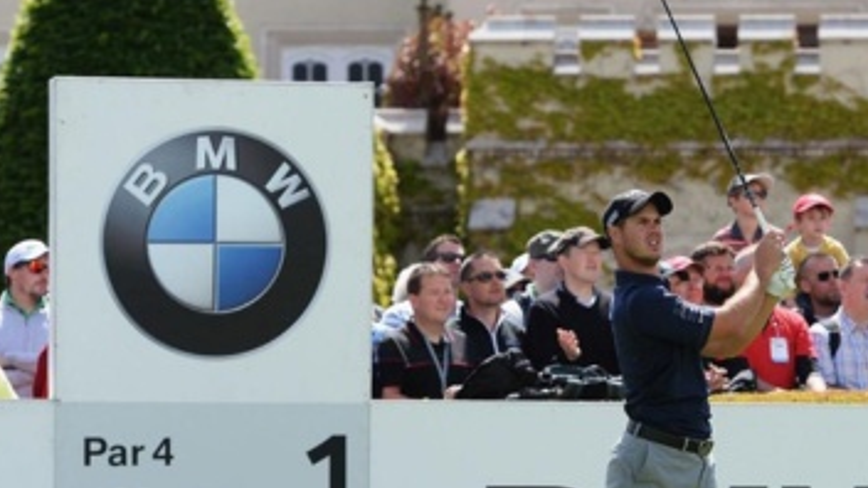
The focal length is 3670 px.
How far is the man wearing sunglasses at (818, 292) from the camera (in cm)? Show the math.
Edges: (815, 252), (818, 321)
Real size ≈ 36.2 cm
Apparent size = √((818 − 815)² + (321 − 252)²) = 69 px
Distance = focal length × real size ÷ apparent size = 3670 × 36.2 ÷ 69 = 1925.4 cm
